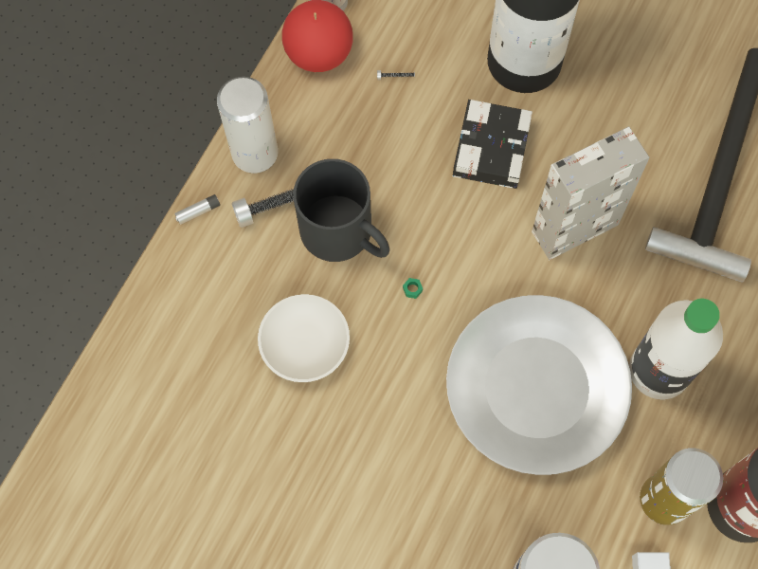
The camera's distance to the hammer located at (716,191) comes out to one hundred thirty-four centimetres.
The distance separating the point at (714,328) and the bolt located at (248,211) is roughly fifty-one centimetres.
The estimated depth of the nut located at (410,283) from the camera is one hundred thirty-three centimetres.
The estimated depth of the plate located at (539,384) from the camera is one hundred twenty-nine centimetres.
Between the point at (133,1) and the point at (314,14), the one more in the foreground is the point at (314,14).
